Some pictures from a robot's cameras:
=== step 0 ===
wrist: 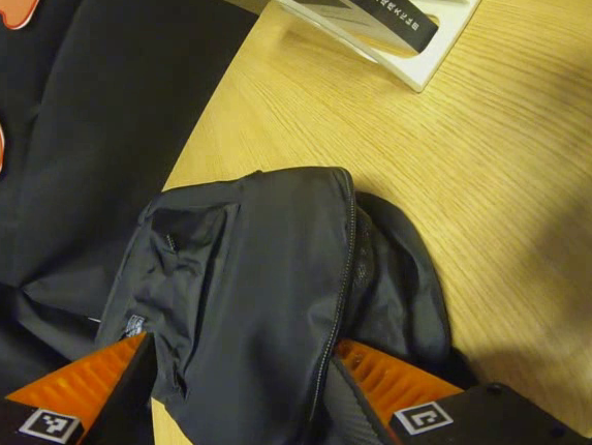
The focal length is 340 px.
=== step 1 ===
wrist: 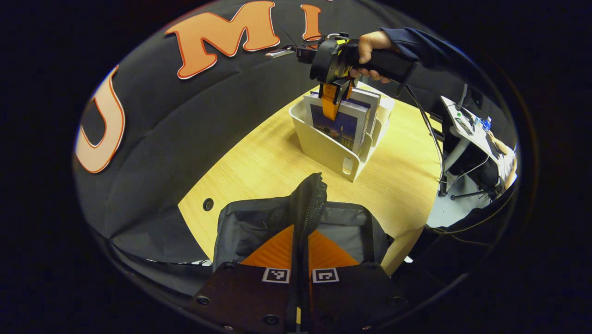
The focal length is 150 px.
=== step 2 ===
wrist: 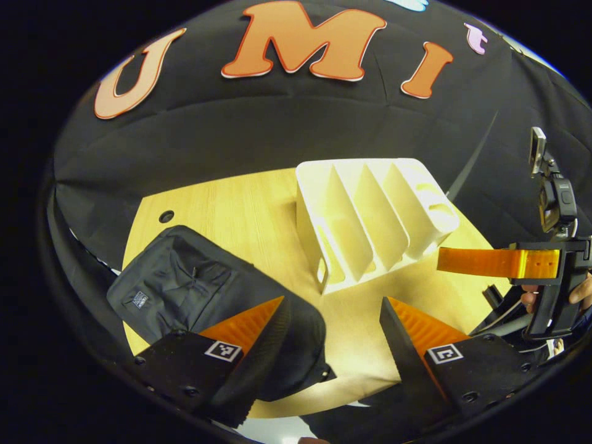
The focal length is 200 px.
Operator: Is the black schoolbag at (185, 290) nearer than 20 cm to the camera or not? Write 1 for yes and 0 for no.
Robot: 0
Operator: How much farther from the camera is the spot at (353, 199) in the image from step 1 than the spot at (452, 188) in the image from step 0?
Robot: 22 cm
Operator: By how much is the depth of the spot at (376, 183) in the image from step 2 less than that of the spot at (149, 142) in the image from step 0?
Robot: 23 cm
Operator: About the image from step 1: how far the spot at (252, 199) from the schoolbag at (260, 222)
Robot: ~8 cm
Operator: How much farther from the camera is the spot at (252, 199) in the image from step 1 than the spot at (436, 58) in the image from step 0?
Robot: 20 cm
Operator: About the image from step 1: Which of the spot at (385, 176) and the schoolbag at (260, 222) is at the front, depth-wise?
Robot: the schoolbag at (260, 222)
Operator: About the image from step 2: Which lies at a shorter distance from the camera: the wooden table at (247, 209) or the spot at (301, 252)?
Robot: the spot at (301, 252)
